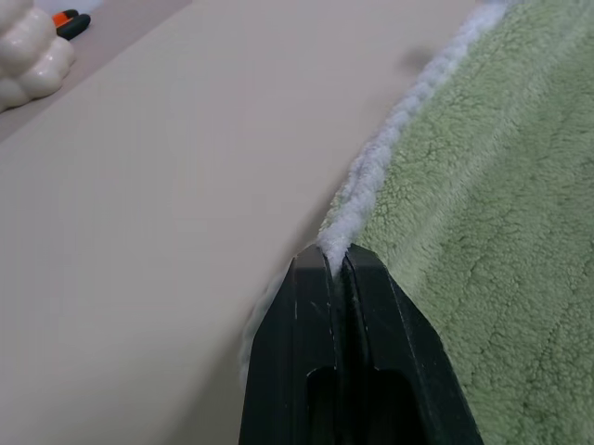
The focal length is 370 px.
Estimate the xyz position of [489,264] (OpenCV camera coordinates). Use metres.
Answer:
(0.053, 0.011, 0.100)

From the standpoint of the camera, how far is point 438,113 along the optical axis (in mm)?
115

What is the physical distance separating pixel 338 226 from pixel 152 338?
83mm

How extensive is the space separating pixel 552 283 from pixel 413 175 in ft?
0.15

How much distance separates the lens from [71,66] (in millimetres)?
349

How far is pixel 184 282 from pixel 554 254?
123mm

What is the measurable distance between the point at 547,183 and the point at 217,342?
0.12 metres

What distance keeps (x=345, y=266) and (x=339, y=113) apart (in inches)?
4.42

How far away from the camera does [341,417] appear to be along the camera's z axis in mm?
63

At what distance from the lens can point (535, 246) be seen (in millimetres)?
101

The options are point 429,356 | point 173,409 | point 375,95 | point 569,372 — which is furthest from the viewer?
point 375,95

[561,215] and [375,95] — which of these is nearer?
[561,215]

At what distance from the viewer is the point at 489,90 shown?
119mm

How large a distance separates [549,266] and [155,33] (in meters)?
0.37

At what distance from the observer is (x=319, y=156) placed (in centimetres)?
15.4

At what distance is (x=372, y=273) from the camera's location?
2.93 inches

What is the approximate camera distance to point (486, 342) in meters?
0.09

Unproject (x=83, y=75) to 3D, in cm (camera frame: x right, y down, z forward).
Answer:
(-19.2, -13.5, 32.3)

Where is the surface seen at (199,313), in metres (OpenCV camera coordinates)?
(-0.035, 0.032, 0.131)

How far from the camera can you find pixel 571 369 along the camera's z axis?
0.08m

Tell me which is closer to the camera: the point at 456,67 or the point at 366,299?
the point at 366,299

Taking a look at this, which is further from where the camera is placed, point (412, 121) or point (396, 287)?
point (412, 121)

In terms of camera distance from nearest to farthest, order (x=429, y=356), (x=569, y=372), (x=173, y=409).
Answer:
(x=429, y=356) < (x=569, y=372) < (x=173, y=409)
